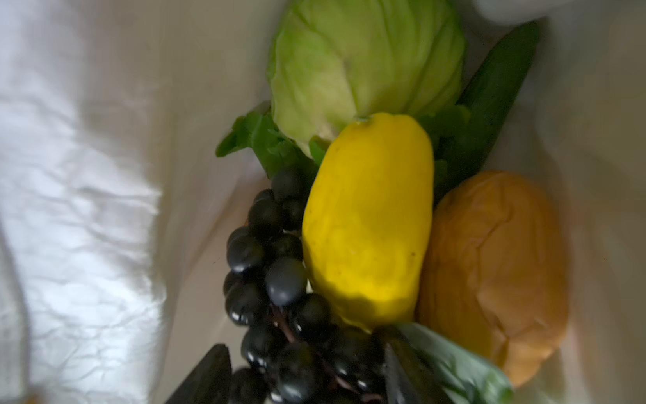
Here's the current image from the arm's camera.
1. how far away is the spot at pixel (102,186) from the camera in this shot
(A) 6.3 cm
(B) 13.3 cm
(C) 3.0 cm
A
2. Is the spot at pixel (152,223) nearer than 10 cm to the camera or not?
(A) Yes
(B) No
A
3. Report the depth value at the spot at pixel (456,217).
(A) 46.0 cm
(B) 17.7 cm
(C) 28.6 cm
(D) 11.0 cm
D
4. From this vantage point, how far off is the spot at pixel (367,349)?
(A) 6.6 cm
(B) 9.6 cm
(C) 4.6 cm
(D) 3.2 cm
B
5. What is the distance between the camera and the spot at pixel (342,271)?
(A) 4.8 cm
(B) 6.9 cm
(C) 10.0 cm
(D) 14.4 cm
C
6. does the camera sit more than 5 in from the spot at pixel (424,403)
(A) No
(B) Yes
A
